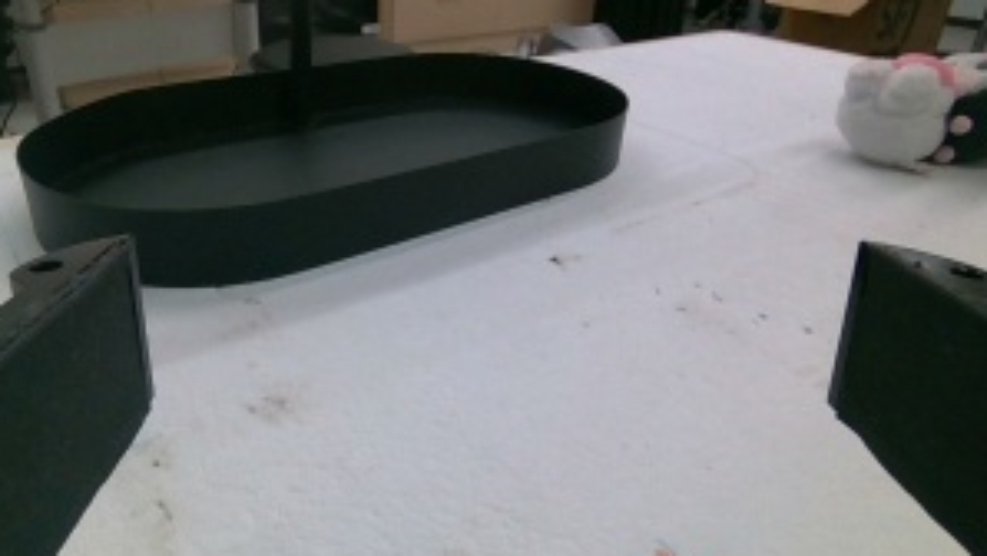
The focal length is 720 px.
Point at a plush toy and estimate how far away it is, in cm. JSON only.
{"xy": [952, 110], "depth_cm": 36.7}
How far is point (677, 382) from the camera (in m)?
0.213
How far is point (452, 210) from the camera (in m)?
0.296
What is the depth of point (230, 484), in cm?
17.3
